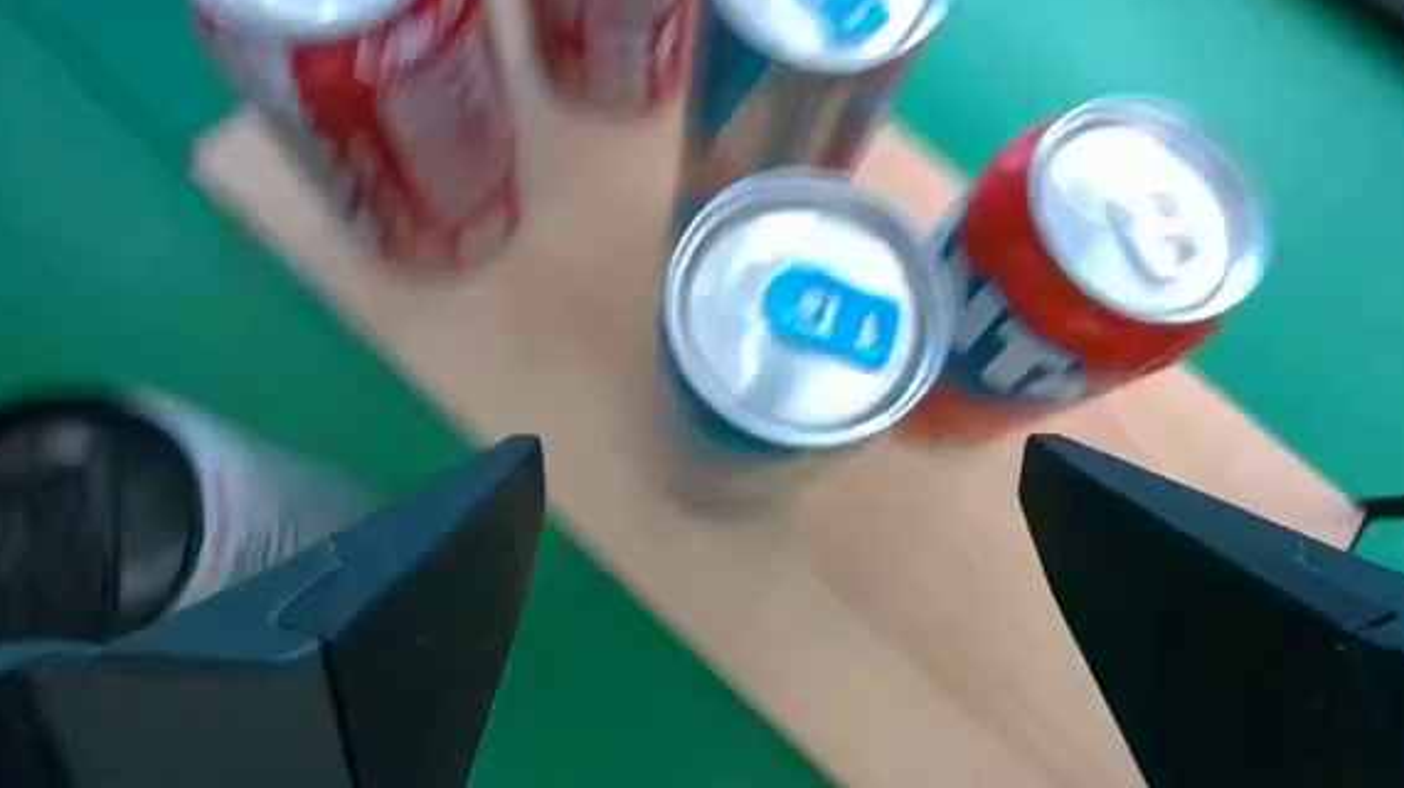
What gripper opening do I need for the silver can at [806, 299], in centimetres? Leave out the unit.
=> 5.5
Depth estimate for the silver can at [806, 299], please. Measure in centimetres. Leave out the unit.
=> 15.2
